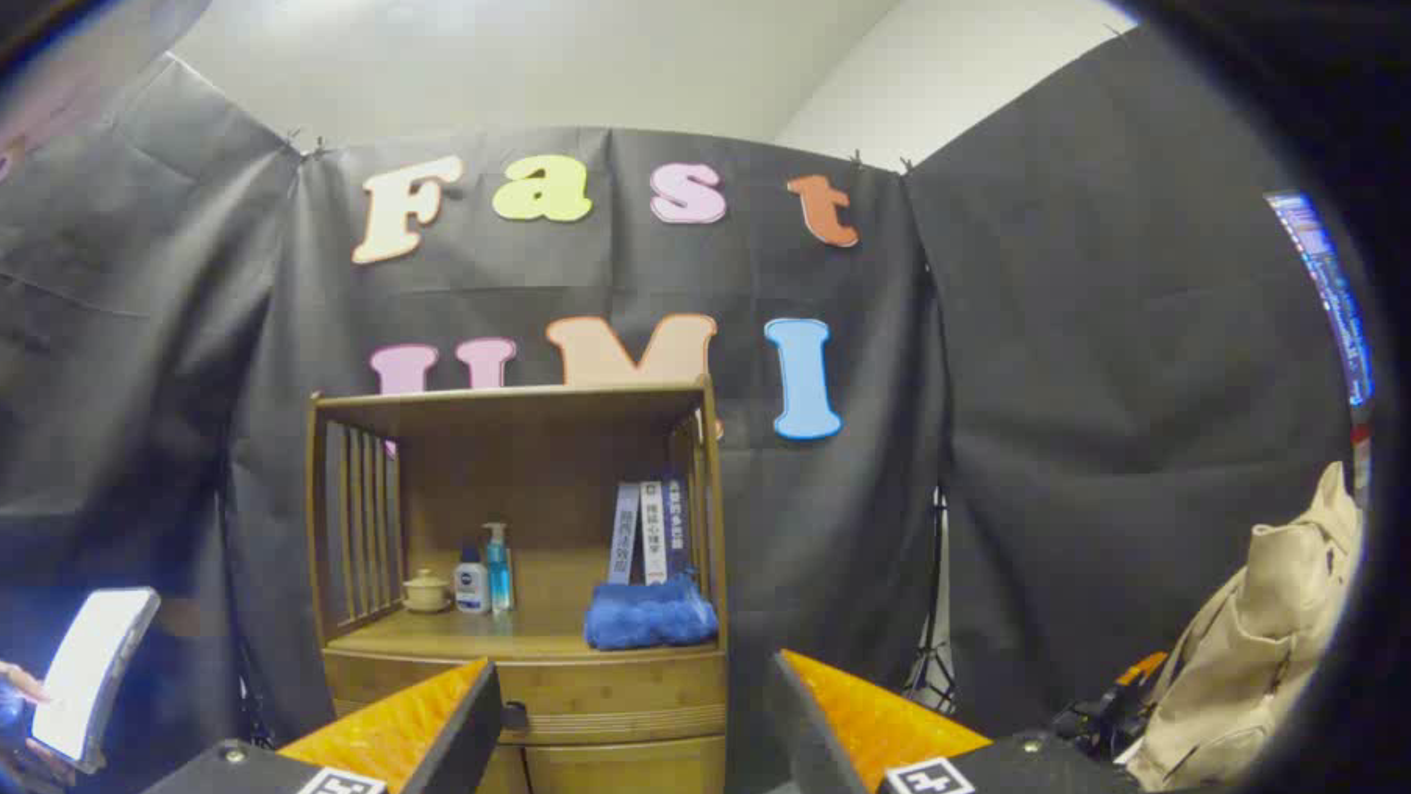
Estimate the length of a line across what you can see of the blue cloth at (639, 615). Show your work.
True span ≈ 17.2 cm
Opposite edges: (585, 623), (712, 605)
Span in the image = √((712 - 585)² + (623 - 605)²) = 128 px
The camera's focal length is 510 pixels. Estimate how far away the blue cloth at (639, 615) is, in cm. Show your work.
Distance from the camera = focal length × true span / span in the image = 510 × 17.2 / 128 = 68.5 cm
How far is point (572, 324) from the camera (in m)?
1.066
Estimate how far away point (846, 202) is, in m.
1.231
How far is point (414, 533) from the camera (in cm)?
98.8
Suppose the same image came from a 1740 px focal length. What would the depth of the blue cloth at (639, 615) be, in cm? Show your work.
Distance from the camera = focal length × true span / span in the image = 1740 × 17.2 / 128 = 233.8 cm
